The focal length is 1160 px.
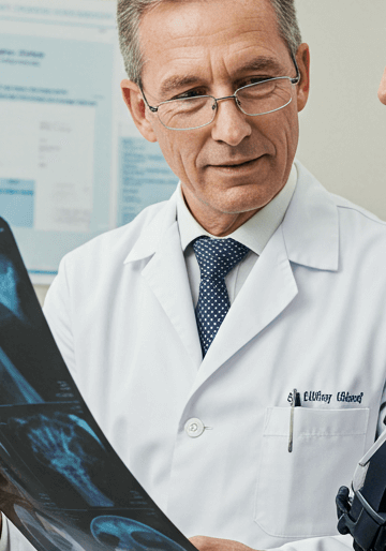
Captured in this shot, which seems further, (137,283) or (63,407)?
(137,283)

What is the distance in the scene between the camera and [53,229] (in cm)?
229

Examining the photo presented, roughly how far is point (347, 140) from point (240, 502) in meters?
1.10

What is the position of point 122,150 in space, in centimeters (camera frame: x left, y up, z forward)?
(14, 25, 232)

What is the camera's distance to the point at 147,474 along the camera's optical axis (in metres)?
1.60

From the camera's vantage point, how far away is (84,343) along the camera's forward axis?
172cm

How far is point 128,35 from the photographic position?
69.6 inches

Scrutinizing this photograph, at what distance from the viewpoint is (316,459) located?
5.03ft

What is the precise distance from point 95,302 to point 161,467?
285 millimetres

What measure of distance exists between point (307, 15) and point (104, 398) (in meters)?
1.10

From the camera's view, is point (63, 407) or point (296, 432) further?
point (296, 432)

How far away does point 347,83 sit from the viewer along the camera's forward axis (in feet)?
7.96

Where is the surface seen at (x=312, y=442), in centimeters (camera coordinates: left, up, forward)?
(-16, -22, 154)

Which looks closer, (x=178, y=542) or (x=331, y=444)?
(x=178, y=542)

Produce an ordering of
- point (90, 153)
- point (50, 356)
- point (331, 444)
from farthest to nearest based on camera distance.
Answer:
point (90, 153) → point (331, 444) → point (50, 356)

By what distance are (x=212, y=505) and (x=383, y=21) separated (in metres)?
1.29

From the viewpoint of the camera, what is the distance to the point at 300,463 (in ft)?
5.02

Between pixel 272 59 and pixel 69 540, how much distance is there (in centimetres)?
82

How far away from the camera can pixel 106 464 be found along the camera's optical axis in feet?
3.03

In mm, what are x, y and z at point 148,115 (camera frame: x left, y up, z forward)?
(65, 238, 1739)

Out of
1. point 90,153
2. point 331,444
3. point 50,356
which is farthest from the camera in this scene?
point 90,153

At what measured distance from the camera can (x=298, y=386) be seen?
1.58m

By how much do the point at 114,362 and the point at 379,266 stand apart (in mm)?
410
